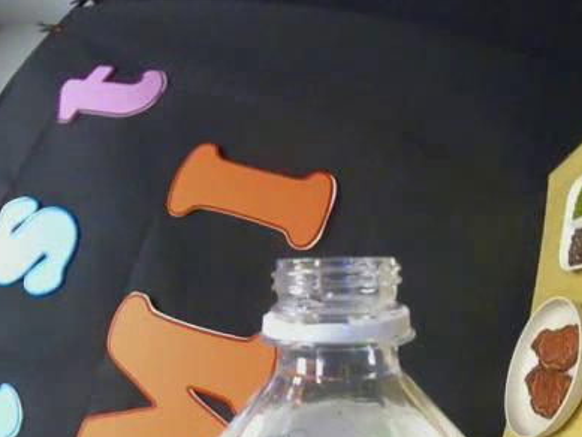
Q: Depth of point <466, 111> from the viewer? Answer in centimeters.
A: About 94cm.
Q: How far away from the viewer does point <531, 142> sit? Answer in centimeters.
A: About 89cm.
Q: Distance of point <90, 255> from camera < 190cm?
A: yes
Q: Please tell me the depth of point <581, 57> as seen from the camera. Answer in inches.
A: 38in from the camera.
